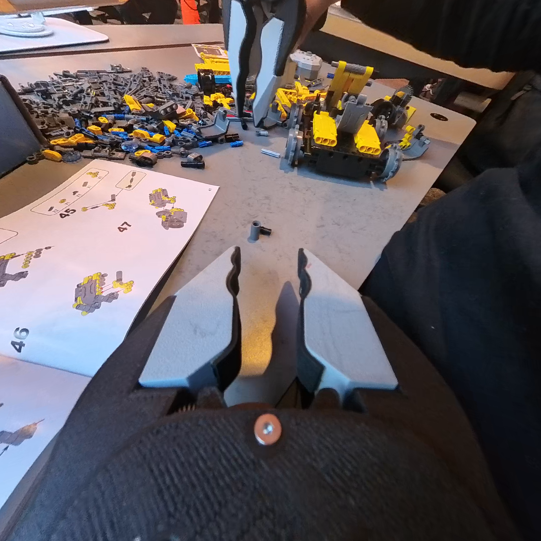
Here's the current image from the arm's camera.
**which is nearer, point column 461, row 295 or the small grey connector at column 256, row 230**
point column 461, row 295

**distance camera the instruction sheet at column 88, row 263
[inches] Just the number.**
5.8

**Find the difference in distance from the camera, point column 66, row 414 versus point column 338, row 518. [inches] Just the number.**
2.3

